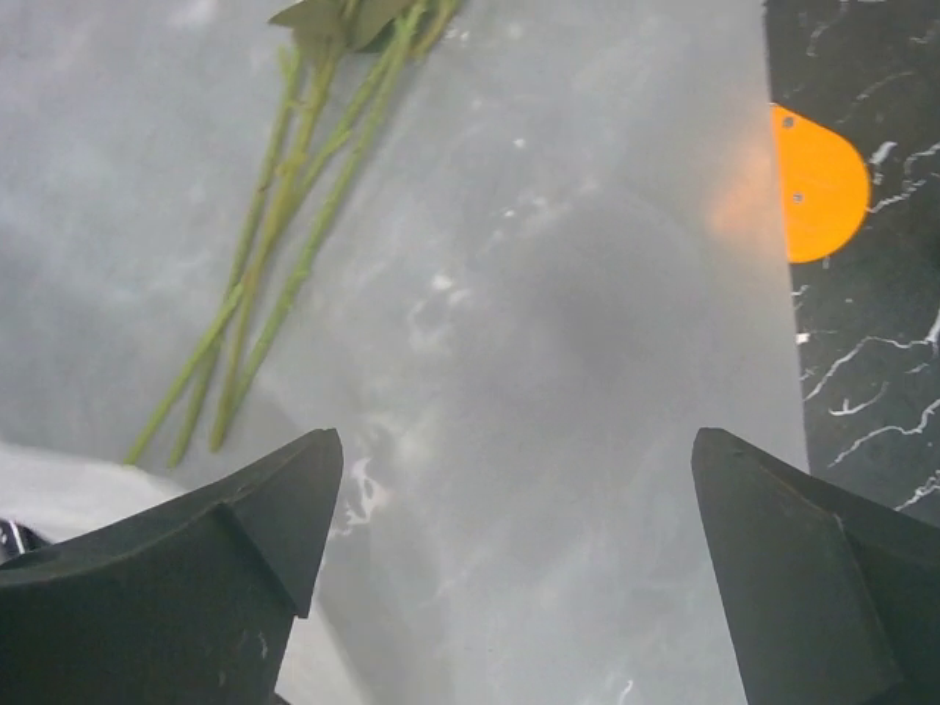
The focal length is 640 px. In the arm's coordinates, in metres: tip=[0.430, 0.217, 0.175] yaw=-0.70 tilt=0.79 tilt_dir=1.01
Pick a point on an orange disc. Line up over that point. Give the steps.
Orange disc: pixel (823, 169)
Where the gripper would land: (560, 367)
Offset right in the image ~ 0.109 m
Offset up in the image ~ 0.085 m
Image right, in the arm's axes = (cos(yaw), sin(yaw)) = (cos(-0.70), sin(-0.70)) = (0.765, -0.644)
Image up, in the arm's axes = (-sin(yaw), cos(yaw)) = (0.644, 0.765)
Move = offset right * image right + offset up * image up = 0.109 * (0.765, -0.644) + 0.085 * (0.644, 0.765) = (0.138, -0.005) m
Target = tip + move = (0.430, 0.217) + (0.138, -0.005) = (0.568, 0.212) m
Distance to move = sqrt(0.138**2 + (-0.005)**2) = 0.138 m
Lined up before moving (within 0.02 m)? 0.138 >= 0.02, so no
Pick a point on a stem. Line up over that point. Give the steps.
Stem: pixel (235, 294)
Where the gripper would land: (560, 367)
Offset right in the image ~ -0.163 m
Offset up in the image ~ 0.035 m
Image right, in the arm's axes = (cos(yaw), sin(yaw)) = (cos(-0.70), sin(-0.70)) = (0.765, -0.644)
Image up, in the arm's axes = (-sin(yaw), cos(yaw)) = (0.644, 0.765)
Move = offset right * image right + offset up * image up = -0.163 * (0.765, -0.644) + 0.035 * (0.644, 0.765) = (-0.102, 0.132) m
Target = tip + move = (0.430, 0.217) + (-0.102, 0.132) = (0.328, 0.349) m
Distance to move = sqrt((-0.102)**2 + 0.132**2) = 0.167 m
Lined up before moving (within 0.02 m)? 0.167 >= 0.02, so no
